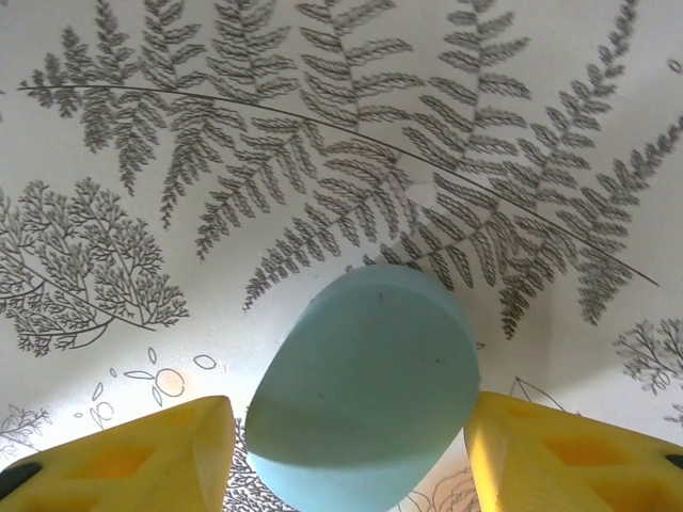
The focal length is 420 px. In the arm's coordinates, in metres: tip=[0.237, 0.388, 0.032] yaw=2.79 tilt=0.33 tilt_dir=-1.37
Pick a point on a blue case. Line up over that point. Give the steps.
Blue case: at (369, 389)
Where the gripper would land: (349, 414)
Gap right in the picture ≈ 0.005 m
Gap up in the picture ≈ 0.008 m
Picture right, in the arm's axes = (cos(yaw), sin(yaw)) = (cos(2.79), sin(2.79)) = (-0.939, 0.344)
Picture up, in the arm's axes = (-sin(yaw), cos(yaw)) = (-0.344, -0.939)
Move = gap right × picture right + gap up × picture up = 0.005 × (-0.939, 0.344) + 0.008 × (-0.344, -0.939) = (-0.007, -0.006) m
Goal = tip + move = (0.237, 0.388) + (-0.007, -0.006) = (0.230, 0.382) m
Distance to move = √((-0.007)² + (-0.006)²) = 0.009 m
Lined up before the move (within 0.02 m)? 0.009 < 0.02, so yes
